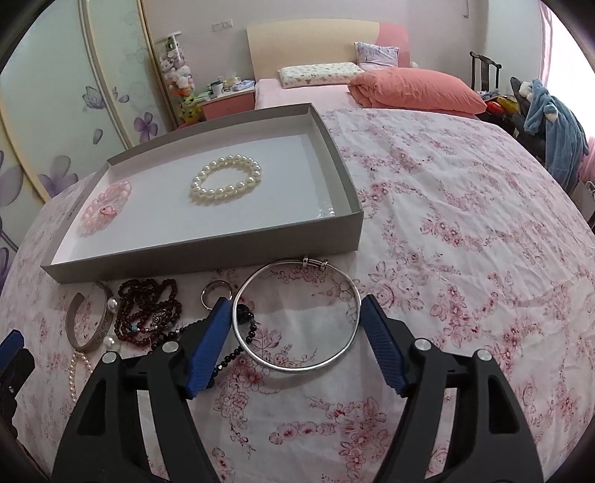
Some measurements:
point <277, 122> z-depth:
25.9cm
distance point <389, 66> to point <423, 83>:
104.9cm
d(point <373, 171>, point <453, 221>):
8.7cm
